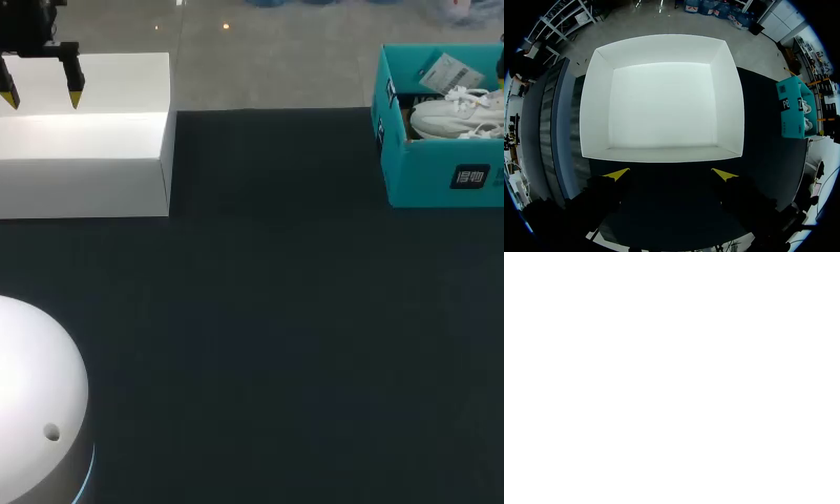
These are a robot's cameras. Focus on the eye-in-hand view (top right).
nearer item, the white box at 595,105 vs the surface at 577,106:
The white box at 595,105.
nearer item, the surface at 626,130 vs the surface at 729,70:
The surface at 729,70.
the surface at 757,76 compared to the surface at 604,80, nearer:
The surface at 604,80.
